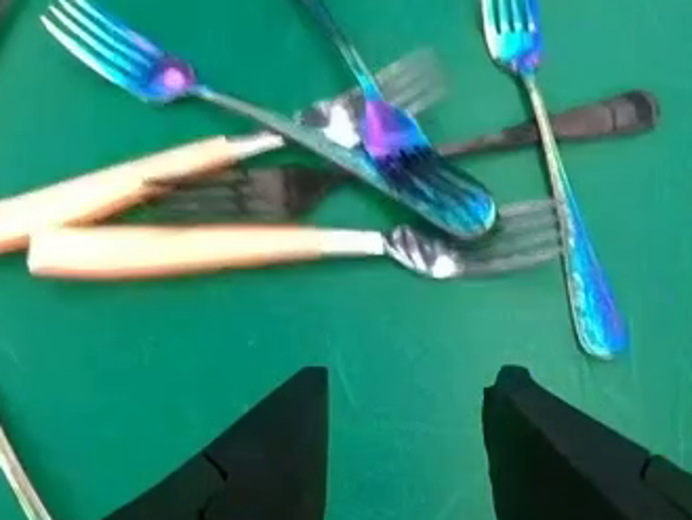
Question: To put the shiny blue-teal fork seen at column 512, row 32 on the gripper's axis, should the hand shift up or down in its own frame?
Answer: up

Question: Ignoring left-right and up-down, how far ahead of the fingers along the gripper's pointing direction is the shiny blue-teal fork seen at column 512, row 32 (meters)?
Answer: about 0.218 meters

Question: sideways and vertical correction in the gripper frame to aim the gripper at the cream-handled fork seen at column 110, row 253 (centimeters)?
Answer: 9.8 centimeters to the left, then 2.4 centimeters down

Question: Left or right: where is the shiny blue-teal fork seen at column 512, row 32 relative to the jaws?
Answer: right

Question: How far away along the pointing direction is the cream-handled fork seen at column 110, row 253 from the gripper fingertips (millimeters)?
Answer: about 148 millimeters

